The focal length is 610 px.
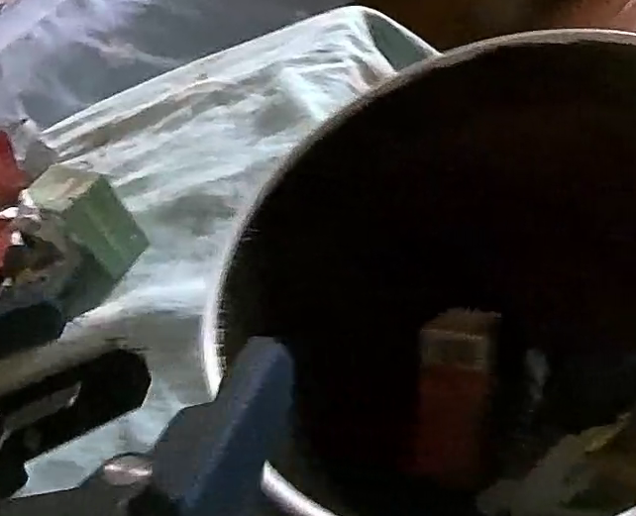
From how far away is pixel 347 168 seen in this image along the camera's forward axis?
0.249 m

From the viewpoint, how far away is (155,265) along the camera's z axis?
11.81 inches

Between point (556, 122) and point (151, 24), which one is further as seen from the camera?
point (151, 24)

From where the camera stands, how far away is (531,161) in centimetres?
24.6

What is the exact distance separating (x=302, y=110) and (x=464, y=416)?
183 mm

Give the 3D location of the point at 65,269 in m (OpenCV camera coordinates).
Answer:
(-0.134, 0.009, 0.301)

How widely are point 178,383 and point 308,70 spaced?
0.669ft

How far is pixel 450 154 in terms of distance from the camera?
9.96 inches

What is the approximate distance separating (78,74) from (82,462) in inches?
22.10

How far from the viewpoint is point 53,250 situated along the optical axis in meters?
0.305

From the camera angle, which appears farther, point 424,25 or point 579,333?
point 424,25

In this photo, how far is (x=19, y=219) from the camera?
0.311 metres

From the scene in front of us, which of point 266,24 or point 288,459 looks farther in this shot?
point 266,24

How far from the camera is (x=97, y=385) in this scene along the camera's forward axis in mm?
141

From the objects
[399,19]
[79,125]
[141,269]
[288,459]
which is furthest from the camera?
[399,19]

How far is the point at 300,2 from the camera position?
0.787 m

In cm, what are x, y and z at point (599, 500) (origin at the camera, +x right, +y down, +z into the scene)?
(9.2, 8.8, 18.3)

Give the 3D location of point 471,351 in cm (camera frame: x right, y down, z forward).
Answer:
(5.9, 3.7, 23.3)

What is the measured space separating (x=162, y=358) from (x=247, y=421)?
0.164m

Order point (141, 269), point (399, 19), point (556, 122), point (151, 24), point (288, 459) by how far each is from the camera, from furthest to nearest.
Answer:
point (399, 19)
point (151, 24)
point (141, 269)
point (556, 122)
point (288, 459)

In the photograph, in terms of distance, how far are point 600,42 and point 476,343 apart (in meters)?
0.127

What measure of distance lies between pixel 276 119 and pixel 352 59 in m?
0.068

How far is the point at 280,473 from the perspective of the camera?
6.17 inches
